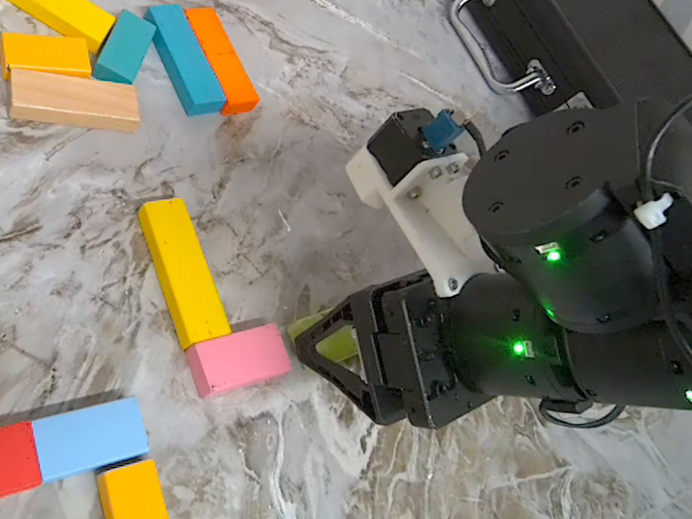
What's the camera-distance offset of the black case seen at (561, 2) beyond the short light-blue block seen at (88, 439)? 37.9 cm
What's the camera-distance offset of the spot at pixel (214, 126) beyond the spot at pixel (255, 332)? 6.9 cm
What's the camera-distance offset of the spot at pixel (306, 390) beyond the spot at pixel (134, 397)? 8.7 cm
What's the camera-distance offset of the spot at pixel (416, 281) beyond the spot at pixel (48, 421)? 5.6 cm
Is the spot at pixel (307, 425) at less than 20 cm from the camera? No
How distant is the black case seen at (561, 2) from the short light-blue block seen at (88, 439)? 59.0 cm
